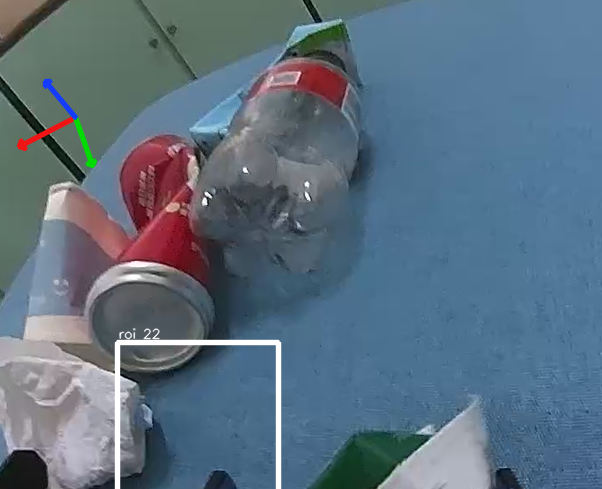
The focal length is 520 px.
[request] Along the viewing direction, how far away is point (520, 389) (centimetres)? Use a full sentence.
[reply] The z-distance from the camera to point (520, 389) is 13.2 centimetres.
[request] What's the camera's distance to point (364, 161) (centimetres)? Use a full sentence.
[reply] The estimated depth of point (364, 161) from the camera is 25.8 centimetres.
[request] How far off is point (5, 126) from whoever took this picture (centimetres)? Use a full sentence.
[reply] Measured from the camera, point (5, 126) is 130.6 centimetres away.
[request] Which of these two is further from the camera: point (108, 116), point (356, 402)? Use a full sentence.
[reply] Depth comparison of point (108, 116) and point (356, 402): the farther is point (108, 116).
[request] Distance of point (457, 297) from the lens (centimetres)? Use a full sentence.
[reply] Point (457, 297) appears at a camera distance of 16.7 centimetres.
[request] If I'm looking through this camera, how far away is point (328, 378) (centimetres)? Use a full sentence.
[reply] Point (328, 378) lies at roughly 17.1 centimetres from the camera.
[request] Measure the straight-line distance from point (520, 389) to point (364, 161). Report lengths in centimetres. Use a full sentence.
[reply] Point (520, 389) and point (364, 161) sit about 15.3 centimetres from each other.
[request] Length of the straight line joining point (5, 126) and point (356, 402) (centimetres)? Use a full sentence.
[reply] The 3D distance between point (5, 126) and point (356, 402) comes to 149.6 centimetres.
